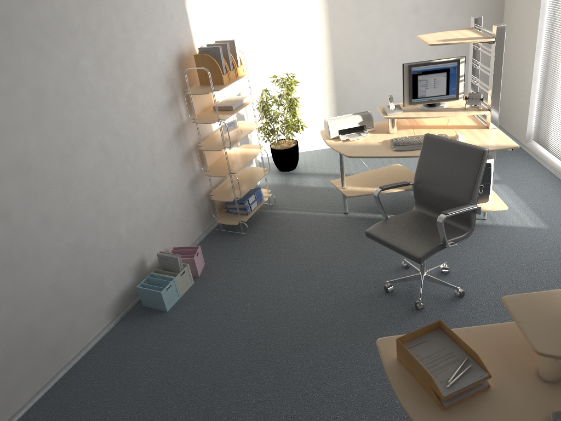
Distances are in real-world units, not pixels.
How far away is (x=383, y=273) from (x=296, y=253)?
31.2 inches

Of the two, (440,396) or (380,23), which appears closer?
(440,396)

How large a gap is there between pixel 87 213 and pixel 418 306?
7.85 ft

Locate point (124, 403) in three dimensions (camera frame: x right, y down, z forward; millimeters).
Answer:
(-974, 1203, 3036)

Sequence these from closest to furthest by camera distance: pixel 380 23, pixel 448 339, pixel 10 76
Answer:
1. pixel 448 339
2. pixel 10 76
3. pixel 380 23

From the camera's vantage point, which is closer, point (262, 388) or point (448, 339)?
point (448, 339)

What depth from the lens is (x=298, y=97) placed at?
5.86 m

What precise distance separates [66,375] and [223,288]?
1.27 meters

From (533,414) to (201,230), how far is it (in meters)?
3.37

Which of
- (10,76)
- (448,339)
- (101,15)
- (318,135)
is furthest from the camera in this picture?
(318,135)

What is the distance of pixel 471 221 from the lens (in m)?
3.23

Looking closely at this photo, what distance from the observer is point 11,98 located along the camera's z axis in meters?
2.82

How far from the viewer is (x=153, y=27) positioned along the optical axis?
3791 mm

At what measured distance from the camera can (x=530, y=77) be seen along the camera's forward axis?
5.04 m

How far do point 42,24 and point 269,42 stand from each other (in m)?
3.01

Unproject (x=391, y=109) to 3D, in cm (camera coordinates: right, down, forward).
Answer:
(99, -89, 432)

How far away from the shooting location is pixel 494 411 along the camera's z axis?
1.81 meters

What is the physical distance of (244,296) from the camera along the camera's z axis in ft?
12.4

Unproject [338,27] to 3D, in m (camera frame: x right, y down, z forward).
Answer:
(0.65, -2.07, 5.48)

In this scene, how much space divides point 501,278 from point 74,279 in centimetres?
305

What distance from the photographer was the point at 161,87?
3951 mm

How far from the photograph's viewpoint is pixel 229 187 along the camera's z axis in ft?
15.3
